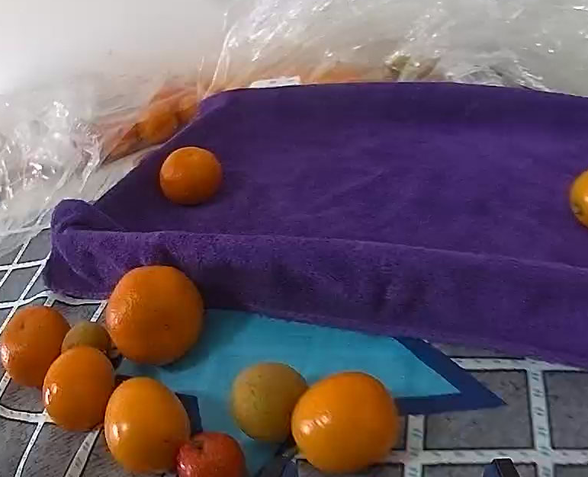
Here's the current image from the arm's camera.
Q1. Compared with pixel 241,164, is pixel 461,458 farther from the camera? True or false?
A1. False

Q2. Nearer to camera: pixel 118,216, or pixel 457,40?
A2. Pixel 118,216

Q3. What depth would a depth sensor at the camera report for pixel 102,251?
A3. About 23.0 cm

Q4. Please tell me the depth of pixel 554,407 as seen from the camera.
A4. About 13.5 cm

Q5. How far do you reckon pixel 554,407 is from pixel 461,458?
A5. About 3.9 cm

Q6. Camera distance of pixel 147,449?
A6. About 14.0 cm

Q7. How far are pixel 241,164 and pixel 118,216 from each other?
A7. About 10.0 cm

